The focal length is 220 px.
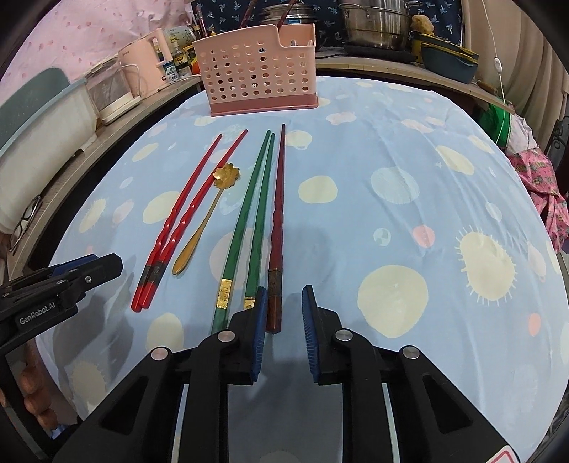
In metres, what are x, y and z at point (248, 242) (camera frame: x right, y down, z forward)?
(-0.027, 0.002, 0.161)

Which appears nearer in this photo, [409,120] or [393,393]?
[393,393]

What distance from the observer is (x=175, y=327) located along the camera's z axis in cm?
12.7

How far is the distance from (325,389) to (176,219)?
0.18 meters

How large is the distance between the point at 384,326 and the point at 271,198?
13.1 cm

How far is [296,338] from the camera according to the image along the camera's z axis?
11.7 centimetres

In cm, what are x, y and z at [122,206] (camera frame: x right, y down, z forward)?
(-20.4, -4.1, 21.7)

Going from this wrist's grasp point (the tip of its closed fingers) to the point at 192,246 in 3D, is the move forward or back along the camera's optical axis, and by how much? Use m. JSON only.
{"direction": "forward", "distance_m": 0.035}

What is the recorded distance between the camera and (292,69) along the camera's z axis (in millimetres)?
255

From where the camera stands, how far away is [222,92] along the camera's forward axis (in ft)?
0.96

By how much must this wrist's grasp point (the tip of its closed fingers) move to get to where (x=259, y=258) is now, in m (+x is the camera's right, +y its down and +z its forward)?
(-0.019, -0.024, 0.021)

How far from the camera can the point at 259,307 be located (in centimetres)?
9.4

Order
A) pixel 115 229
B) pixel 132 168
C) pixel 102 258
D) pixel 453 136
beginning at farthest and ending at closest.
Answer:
pixel 132 168, pixel 453 136, pixel 115 229, pixel 102 258

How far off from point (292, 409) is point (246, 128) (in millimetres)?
307

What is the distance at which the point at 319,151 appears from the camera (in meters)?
0.22

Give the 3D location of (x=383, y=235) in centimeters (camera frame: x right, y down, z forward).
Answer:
(7.0, -0.3, 14.9)

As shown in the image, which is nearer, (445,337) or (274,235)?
(445,337)

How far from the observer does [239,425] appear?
3.49 inches

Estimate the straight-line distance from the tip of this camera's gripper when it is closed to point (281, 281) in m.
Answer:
0.01

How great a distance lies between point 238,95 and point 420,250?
13.21 inches

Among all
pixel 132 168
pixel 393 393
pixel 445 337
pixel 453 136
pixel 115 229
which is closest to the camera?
pixel 393 393

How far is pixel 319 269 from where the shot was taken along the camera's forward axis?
0.463 feet

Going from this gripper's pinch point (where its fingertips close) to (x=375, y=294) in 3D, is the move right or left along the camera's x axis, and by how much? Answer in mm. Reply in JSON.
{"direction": "right", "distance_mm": 54}

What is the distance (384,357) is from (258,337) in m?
0.05

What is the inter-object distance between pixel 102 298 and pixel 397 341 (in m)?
0.24

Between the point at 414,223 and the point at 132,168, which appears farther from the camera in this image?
the point at 132,168

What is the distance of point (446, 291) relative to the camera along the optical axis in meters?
0.12
